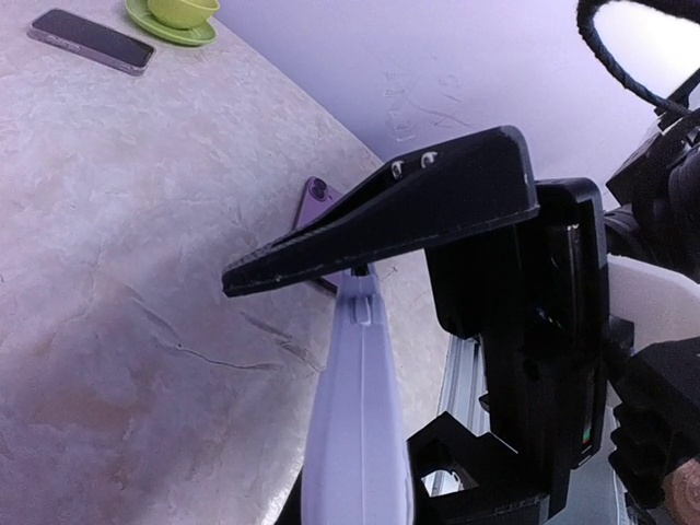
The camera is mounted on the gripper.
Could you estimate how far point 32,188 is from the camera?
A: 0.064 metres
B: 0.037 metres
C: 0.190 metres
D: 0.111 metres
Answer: C
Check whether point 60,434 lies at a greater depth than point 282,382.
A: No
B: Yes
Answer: A
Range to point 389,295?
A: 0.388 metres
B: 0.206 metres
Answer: A
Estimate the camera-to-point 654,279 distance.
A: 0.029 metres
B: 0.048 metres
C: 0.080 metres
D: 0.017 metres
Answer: C
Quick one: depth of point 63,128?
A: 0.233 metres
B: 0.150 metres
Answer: A
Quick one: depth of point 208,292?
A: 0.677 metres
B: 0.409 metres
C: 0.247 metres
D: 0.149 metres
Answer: C
